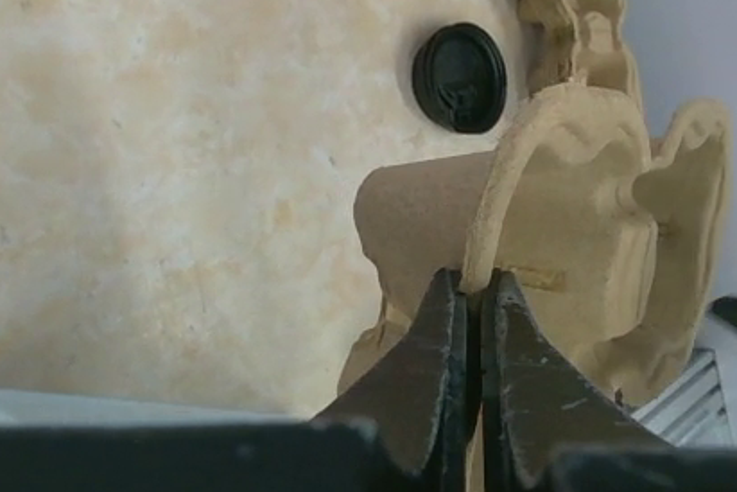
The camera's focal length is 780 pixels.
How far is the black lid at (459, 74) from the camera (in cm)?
65.6
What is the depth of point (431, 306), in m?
0.12
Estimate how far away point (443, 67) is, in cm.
64.5
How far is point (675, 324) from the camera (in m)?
0.23
